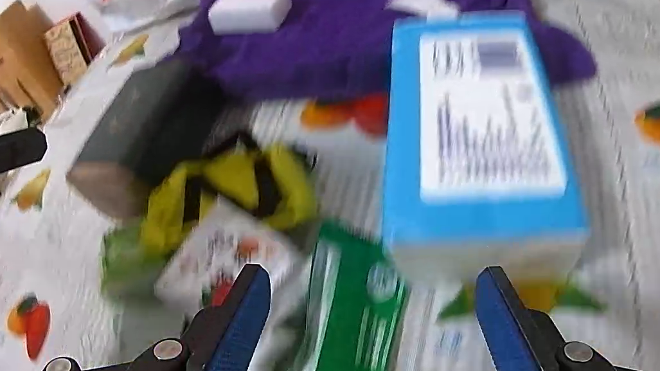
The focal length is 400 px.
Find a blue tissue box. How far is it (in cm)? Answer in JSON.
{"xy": [481, 187], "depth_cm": 16.4}
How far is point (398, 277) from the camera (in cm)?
20.2
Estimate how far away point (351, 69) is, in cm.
28.1
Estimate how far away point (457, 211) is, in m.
0.160
